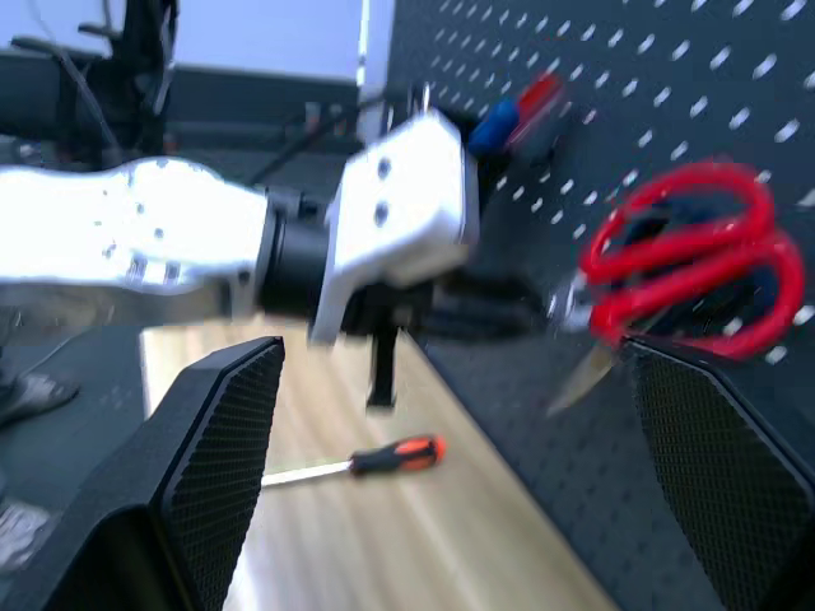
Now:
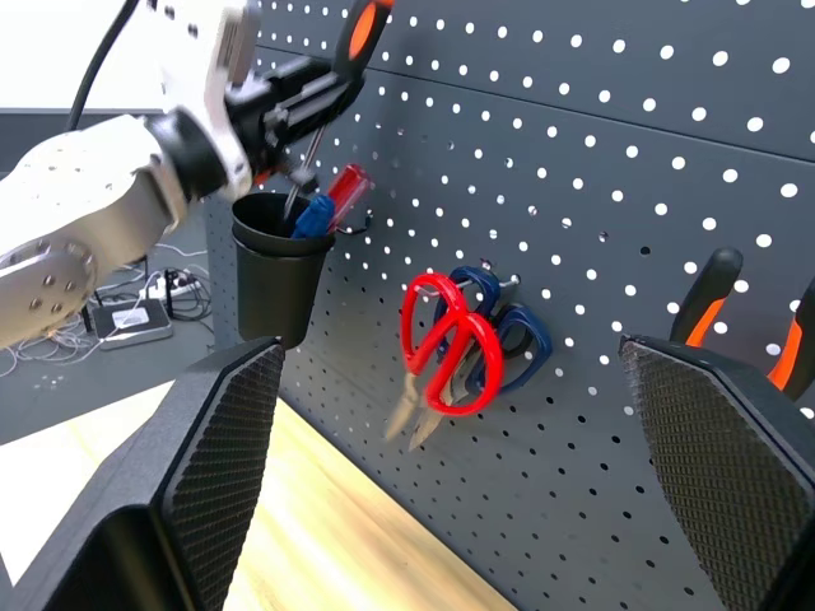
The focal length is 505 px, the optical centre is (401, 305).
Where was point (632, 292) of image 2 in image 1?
out of view
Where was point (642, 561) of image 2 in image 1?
out of view
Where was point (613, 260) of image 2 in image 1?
out of view
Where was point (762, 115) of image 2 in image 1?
out of view
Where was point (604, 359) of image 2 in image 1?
out of view
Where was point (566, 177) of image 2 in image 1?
out of view
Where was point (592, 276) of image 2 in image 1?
out of view
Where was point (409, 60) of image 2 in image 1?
out of view
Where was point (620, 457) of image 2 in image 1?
out of view
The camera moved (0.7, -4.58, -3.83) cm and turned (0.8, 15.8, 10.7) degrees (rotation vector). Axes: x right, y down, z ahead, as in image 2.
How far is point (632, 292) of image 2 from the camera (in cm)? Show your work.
In image 1: out of view, so can't triangulate
Estimated depth ≈ 26.6 cm
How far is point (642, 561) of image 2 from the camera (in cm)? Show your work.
In image 1: out of view, so can't triangulate
Estimated depth ≈ 31.7 cm
